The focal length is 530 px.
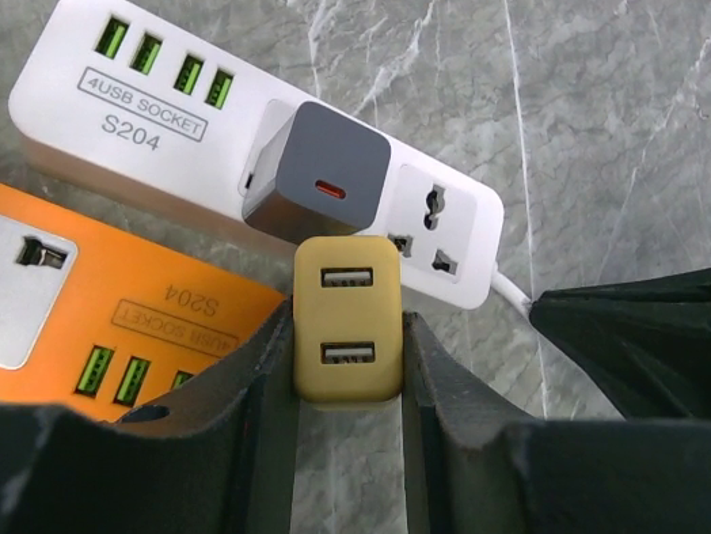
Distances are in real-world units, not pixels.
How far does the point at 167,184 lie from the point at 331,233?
0.049 metres

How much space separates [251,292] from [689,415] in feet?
0.486

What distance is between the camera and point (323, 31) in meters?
0.213

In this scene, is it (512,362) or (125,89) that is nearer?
(125,89)

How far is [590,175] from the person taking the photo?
27.1cm

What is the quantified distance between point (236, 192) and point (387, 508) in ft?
0.422

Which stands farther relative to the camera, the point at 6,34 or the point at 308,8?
the point at 308,8

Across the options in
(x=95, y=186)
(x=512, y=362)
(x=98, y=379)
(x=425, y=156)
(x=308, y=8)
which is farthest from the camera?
(x=512, y=362)

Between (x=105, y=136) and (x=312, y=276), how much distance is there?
7.1 centimetres

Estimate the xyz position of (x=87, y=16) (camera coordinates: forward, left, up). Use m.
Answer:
(0.147, 0.074, 0.069)

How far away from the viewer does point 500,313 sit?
23.4 cm

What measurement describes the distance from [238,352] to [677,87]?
33.1 centimetres

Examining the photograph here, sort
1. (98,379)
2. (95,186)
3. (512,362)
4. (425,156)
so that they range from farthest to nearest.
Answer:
(512,362)
(425,156)
(95,186)
(98,379)

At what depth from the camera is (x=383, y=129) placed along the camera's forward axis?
0.219 metres

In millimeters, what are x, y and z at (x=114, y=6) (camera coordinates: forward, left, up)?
(150, 68, 74)

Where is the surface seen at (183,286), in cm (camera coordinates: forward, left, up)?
(14.9, 4.7, -0.5)

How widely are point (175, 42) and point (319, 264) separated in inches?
3.30

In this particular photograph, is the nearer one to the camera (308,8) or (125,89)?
(125,89)

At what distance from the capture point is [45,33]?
5.59 inches

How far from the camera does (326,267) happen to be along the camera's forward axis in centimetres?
12.8

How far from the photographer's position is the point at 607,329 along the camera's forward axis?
185mm

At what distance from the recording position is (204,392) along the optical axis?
0.088m

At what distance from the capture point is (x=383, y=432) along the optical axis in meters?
0.203
